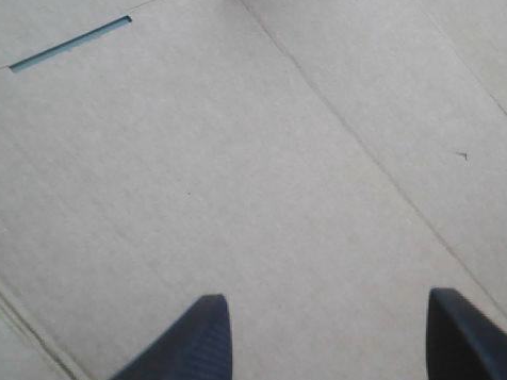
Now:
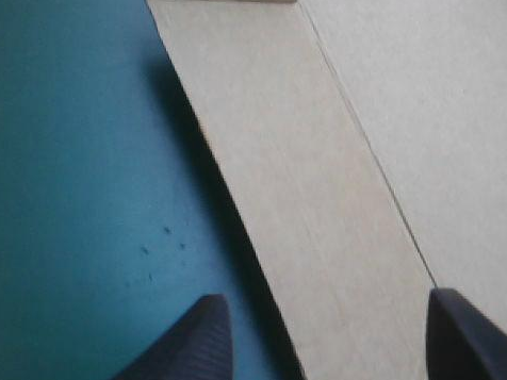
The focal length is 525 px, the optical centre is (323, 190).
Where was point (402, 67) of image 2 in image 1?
[74, 185]
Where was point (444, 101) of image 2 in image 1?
[158, 215]
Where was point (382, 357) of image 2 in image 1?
out of view
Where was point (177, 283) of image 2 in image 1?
out of view
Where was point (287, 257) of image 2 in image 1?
out of view
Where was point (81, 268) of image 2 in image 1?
out of view
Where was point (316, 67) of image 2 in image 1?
out of view
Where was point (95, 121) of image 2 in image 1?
out of view
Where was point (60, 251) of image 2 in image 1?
out of view
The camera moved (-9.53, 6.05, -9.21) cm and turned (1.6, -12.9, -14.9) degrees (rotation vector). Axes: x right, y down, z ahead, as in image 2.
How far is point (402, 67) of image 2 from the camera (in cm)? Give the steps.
In image 1: (74, 185)
Lens distortion: small
Without the rotation = (74, 185) rotated by (-1.6, 12.9, 14.9) degrees = (213, 155)
Parallax in x = 213 − 402 = -189 px
Pixels from centre = 213 − 323 = -110 px
Depth = (focal length × move right − pixels from centre × move ahead) / parallax = (525 × (-9.53) − (-110) × (-9.21)) / (-189) = (-5003.25 − 1013.1) / (-189) = -6016.35 / (-189) = 31.8 cm
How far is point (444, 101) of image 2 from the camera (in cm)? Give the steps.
In image 1: (158, 215)
Lens distortion: small
Without the rotation = (158, 215) rotated by (-1.6, 12.9, 14.9) degrees = (277, 202)
Parallax in x = 277 − 444 = -167 px
Pixels from centre = 277 − 323 = -46 px
Depth = (focal length × move right − pixels from centre × move ahead) / parallax = (525 × (-9.53) − (-46) × (-9.21)) / (-167) = (-5003.25 − 423.66) / (-167) = -5426.91 / (-167) = 32.5 cm
